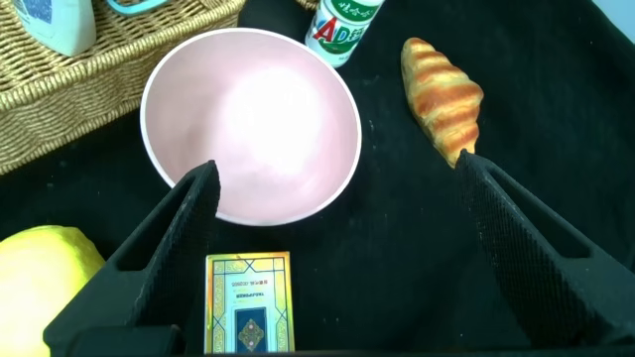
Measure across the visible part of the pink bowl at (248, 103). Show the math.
Physical span ~ 14.8 cm
Edges: (158, 65), (346, 185)
Span in pixels = sqrt((346 - 158)**2 + (185 - 65)**2) = 223 px
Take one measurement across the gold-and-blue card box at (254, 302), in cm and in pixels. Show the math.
Physical span ~ 5.9 cm
Edges: (205, 304), (290, 301)
Span in pixels = sqrt((290 - 205)**2 + (304 - 301)**2) = 85 px
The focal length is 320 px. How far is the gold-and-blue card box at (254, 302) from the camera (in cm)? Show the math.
Depth = focal length * physical span / span in pixels = 320 * 5.9 / 85 = 22.2 cm
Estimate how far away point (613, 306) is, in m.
0.063
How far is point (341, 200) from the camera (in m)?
0.291
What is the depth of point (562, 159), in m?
0.400
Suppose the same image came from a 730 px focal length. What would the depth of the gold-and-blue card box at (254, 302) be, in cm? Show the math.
Depth = focal length * physical span / span in pixels = 730 * 5.9 / 85 = 50.7 cm
